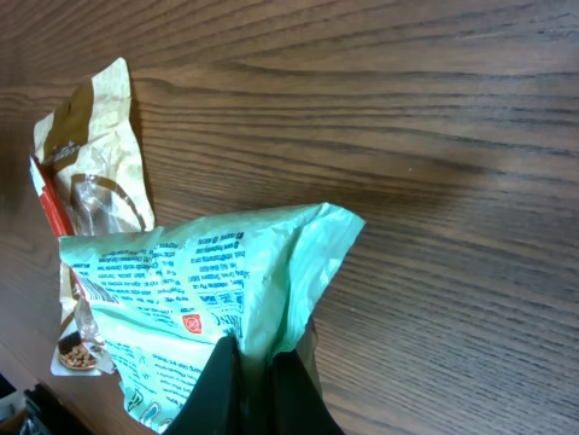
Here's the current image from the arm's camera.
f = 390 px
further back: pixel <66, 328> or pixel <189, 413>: Pixel <66, 328>.
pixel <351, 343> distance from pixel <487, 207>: 9 cm.
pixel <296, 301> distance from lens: 8 cm.
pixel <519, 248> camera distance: 15 cm.
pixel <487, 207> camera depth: 15 cm.
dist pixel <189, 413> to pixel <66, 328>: 33 cm.
